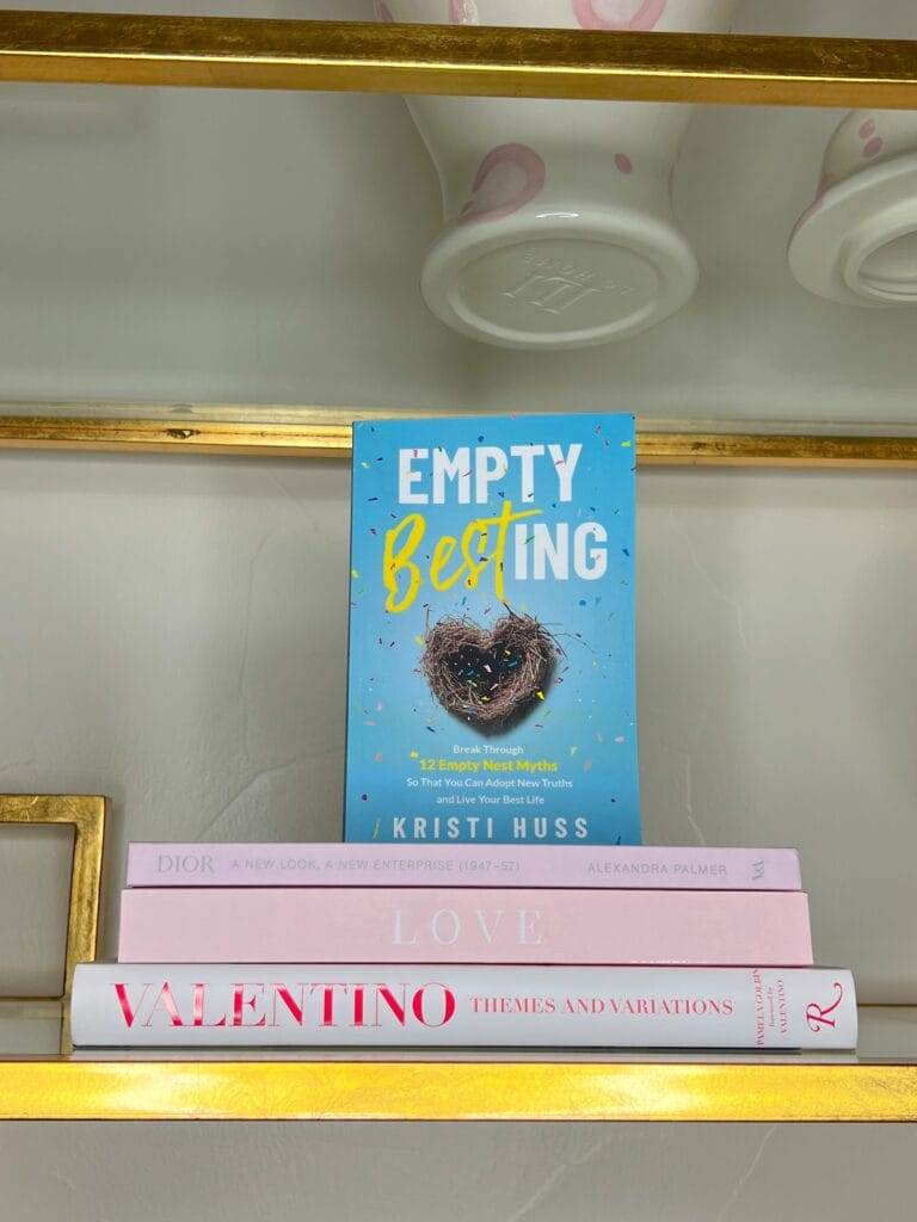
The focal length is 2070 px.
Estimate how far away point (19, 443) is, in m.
1.11
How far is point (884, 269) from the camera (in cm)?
101.0
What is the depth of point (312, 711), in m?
1.12
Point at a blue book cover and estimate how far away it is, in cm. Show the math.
Location: (492, 630)
Edges: (492, 840), (496, 418)
Span in pixels = sqrt((496 - 492)**2 + (840 - 418)**2) = 422 px
Actual span ~ 19.8 cm
Depth = focal length * actual span / span in pixels = 2070 * 19.8 / 422 = 97.1 cm
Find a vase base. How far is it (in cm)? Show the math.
Location: (559, 278)
Edges: (422, 287), (696, 271)
Span in pixels = sqrt((696 - 422)**2 + (287 - 271)**2) = 274 px
Actual span ~ 13.4 cm
Depth = focal length * actual span / span in pixels = 2070 * 13.4 / 274 = 101.2 cm
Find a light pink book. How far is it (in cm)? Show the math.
Location: (461, 926)
Edges: (123, 921), (808, 926)
Span in pixels = sqrt((808 - 123)**2 + (926 - 921)**2) = 685 px
Actual span ~ 28.3 cm
Depth = focal length * actual span / span in pixels = 2070 * 28.3 / 685 = 85.5 cm
